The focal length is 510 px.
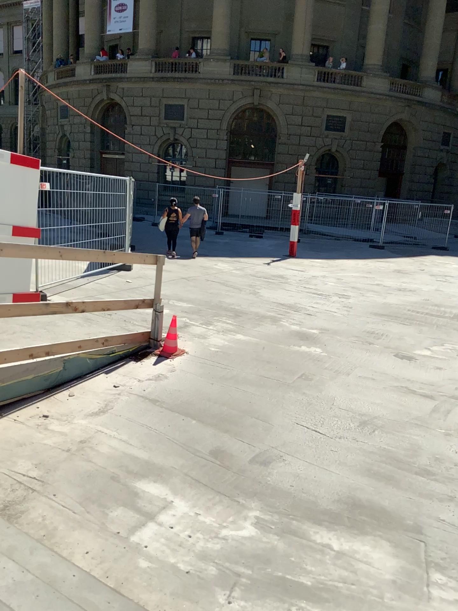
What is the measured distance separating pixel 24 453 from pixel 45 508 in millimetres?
753

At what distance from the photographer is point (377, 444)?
4320mm

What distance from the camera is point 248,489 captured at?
3.61m

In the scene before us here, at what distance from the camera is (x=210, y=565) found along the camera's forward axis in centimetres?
287

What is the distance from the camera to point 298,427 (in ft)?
14.9

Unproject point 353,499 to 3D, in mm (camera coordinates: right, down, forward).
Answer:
(865, 1371, 3570)

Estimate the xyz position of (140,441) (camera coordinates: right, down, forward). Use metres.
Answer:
(-0.73, 1.12, 4.12)

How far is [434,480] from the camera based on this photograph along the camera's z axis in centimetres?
383

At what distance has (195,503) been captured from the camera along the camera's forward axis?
11.2 ft

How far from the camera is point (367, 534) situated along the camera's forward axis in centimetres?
322

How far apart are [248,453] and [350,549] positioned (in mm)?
1172

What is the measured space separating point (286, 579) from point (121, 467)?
1505 millimetres

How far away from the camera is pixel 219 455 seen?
3996 mm

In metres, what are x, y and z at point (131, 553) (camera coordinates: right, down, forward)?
(-0.57, 1.44, 2.93)

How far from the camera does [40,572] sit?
2529 mm
